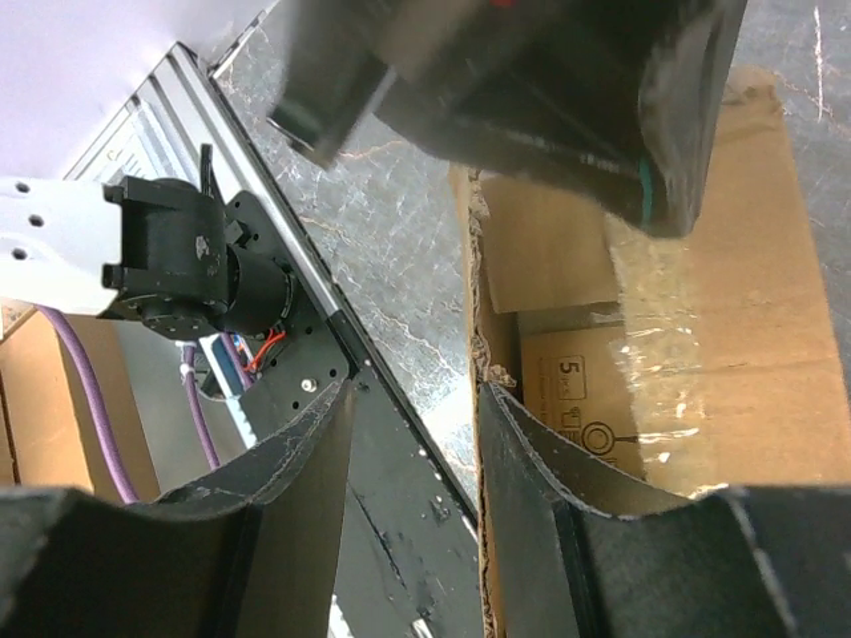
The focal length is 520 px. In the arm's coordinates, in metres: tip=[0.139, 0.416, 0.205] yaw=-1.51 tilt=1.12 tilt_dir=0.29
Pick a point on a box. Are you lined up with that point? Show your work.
Box: at (710, 326)
Where the gripper would land if lowered straight down: (552, 411)
Offset right in the picture ~ 0.079 m
Offset up in the picture ~ 0.019 m
Picture right, in the arm's axes = (cos(yaw), sin(yaw)) = (cos(-1.51), sin(-1.51)) = (0.061, -0.998)
Picture up, in the arm's axes = (-sin(yaw), cos(yaw)) = (0.998, 0.061)
Move = offset right * picture right + offset up * picture up = 0.079 * (0.061, -0.998) + 0.019 * (0.998, 0.061) = (0.024, -0.078) m
Goal = tip + move = (0.139, 0.416) + (0.024, -0.078) = (0.163, 0.338) m
Distance to move = sqrt(0.024**2 + (-0.078)**2) = 0.082 m
Lined up (within 0.02 m)? 0.082 >= 0.02, so no
